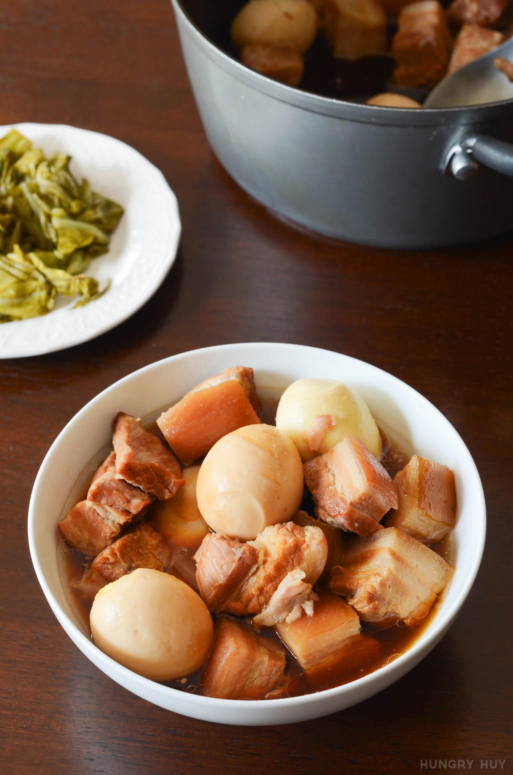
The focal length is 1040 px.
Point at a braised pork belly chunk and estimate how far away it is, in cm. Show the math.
Pixel: (256, 567)
Edges: (198, 586), (326, 542)
Span in pixels = √((326 − 198)² + (586 − 542)²) = 135 px
Real span ≈ 5.3 cm
Distance = focal length × real span ÷ span in pixels = 1040 × 5.3 ÷ 135 = 40.8 cm
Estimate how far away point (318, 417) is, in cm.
43.9
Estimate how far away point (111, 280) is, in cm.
57.7
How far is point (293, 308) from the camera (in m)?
0.576
